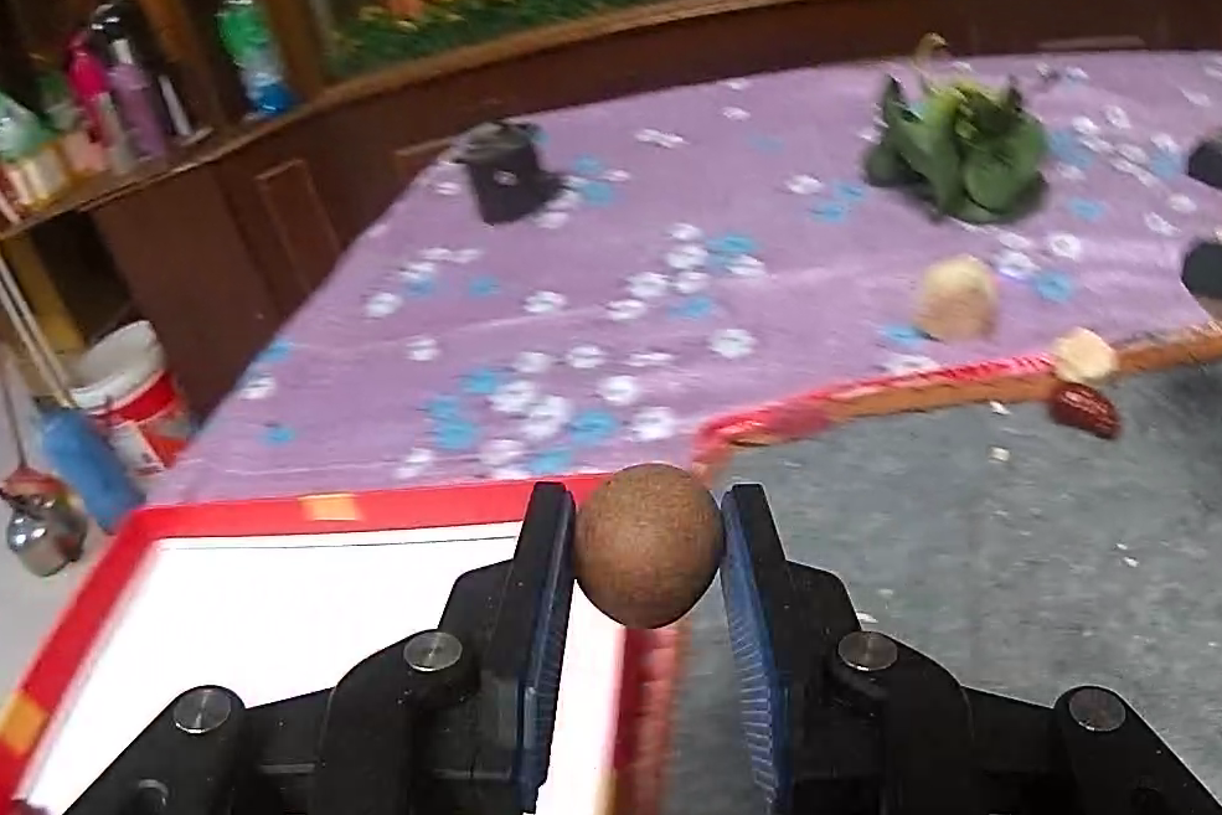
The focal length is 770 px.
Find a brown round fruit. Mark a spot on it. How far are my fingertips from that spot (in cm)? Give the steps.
Where the fingertips would meet: pixel (642, 528), depth ~ 13.1 cm
Brown round fruit: pixel (649, 527), depth ~ 10.4 cm
Ahead = object depth - fingertip depth = 10.4 - 13.1 = -2.7 cm
Right of the fingertips ~ 0.1 cm
Down from the fingertips ~ -0.7 cm
Straight-line distance = sqrt(ahead**2 + right**2 + down**2) = sqrt((-2.7)**2 + 0.1**2 + (-0.7)**2) = 2.8 cm
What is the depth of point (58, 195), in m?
1.438
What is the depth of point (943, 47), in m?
1.231
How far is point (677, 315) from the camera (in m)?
0.409
